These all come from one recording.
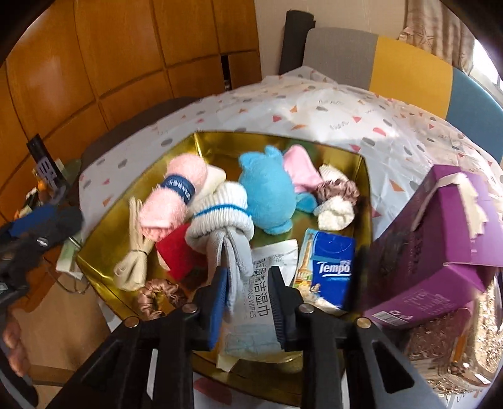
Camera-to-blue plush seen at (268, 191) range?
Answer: 0.171 metres.
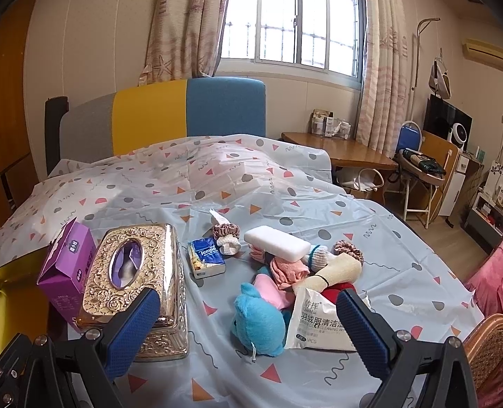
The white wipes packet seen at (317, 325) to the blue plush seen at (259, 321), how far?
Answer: 0.077 metres.
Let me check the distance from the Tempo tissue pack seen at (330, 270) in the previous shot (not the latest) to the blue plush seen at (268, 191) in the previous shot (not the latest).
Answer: 0.089 metres.
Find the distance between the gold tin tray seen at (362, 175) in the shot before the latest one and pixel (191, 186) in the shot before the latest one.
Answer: 0.210 metres.
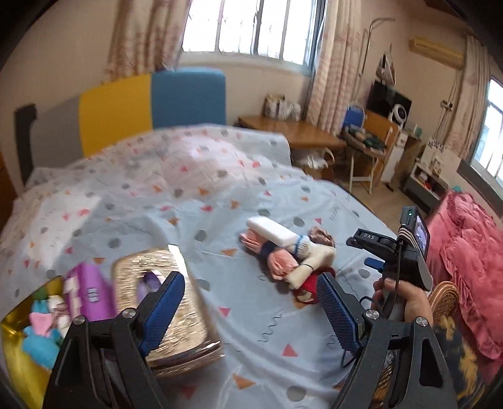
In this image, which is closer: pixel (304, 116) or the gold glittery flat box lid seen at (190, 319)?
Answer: The gold glittery flat box lid seen at (190, 319).
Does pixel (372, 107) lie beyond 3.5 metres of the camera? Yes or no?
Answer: No.
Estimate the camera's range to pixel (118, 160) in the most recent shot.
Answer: 0.654 metres.
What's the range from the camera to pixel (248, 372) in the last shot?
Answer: 0.226 metres.
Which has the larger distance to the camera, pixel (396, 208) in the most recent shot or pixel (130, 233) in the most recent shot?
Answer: Pixel (396, 208) in the most recent shot.
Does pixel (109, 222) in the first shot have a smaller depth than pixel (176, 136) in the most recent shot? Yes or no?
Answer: Yes.
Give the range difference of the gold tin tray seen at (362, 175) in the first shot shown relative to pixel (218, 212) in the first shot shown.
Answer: 0.056 metres.
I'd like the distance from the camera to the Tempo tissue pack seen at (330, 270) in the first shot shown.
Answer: 0.149 metres.
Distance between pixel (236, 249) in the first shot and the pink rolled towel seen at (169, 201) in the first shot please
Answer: 0.093 metres.
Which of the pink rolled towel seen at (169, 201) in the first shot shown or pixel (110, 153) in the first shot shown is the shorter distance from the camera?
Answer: The pink rolled towel seen at (169, 201) in the first shot shown.
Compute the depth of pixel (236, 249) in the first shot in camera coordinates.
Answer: 0.142 metres.
